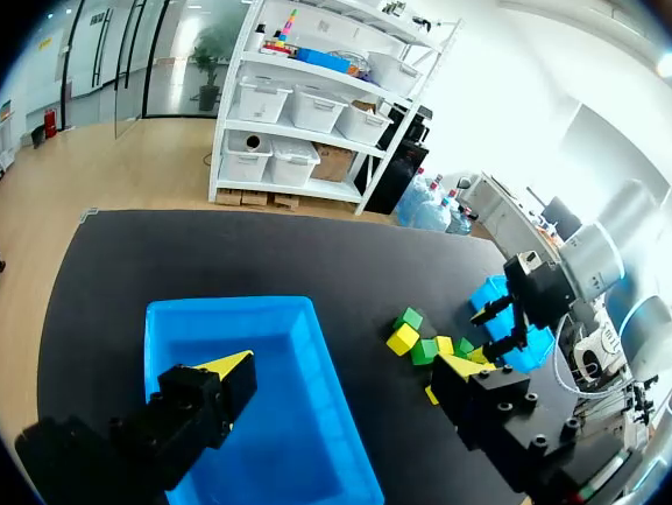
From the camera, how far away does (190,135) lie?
76.12 inches

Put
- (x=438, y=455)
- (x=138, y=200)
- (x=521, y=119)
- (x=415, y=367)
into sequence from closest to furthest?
1. (x=438, y=455)
2. (x=415, y=367)
3. (x=138, y=200)
4. (x=521, y=119)

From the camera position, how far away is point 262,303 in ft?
0.758

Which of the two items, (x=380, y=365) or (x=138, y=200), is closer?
(x=380, y=365)

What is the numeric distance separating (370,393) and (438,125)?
2.663 metres

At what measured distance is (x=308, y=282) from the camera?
35.7cm

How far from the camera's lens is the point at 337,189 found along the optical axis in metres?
1.753

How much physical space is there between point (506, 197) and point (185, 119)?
12.478 feet

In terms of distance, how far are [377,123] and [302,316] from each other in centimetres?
145.9

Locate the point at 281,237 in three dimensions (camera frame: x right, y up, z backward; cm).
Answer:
(-9.1, 2.6, -40.0)

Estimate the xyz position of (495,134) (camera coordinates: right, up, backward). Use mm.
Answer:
(1989, 1526, -2359)

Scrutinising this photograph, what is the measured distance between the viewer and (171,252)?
0.296 metres

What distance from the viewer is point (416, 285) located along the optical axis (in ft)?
1.471

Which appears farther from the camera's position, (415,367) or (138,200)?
(138,200)

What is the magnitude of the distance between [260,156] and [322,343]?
136.7 cm

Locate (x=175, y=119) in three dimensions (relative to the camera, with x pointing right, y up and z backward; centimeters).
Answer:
(-188.2, 158.2, -210.5)

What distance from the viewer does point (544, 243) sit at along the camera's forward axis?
180.9 cm

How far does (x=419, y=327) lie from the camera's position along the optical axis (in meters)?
0.375

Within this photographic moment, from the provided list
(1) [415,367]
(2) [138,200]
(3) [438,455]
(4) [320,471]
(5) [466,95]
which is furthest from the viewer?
(5) [466,95]

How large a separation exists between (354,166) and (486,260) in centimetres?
145.7

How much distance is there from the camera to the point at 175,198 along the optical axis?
133.2cm

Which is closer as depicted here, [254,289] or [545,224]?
[254,289]

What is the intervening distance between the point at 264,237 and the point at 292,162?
3.889ft
